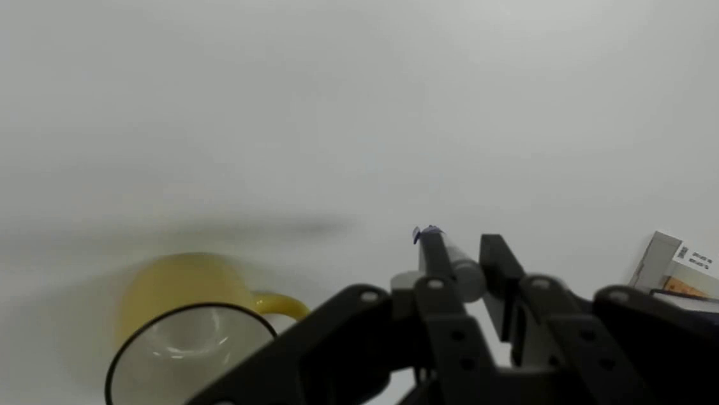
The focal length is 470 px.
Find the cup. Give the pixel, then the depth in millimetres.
column 183, row 282, 287mm
